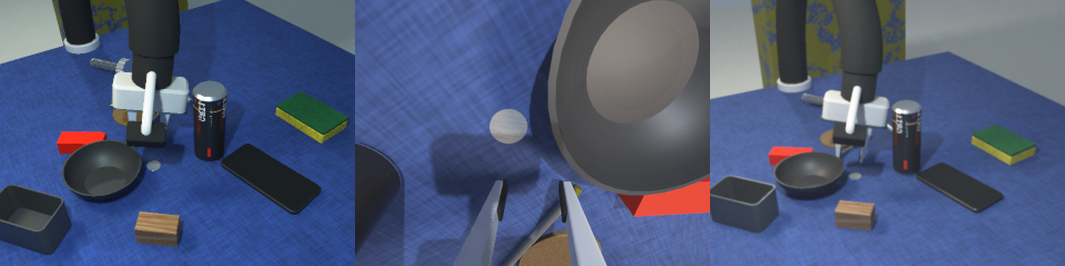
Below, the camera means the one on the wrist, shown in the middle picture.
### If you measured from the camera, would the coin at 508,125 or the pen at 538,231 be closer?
the coin

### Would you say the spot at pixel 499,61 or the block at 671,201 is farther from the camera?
the block at 671,201

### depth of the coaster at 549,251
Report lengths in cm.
17.7 cm

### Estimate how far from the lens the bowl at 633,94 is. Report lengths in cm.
11.2 cm

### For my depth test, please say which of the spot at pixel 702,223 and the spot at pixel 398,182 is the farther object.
the spot at pixel 702,223

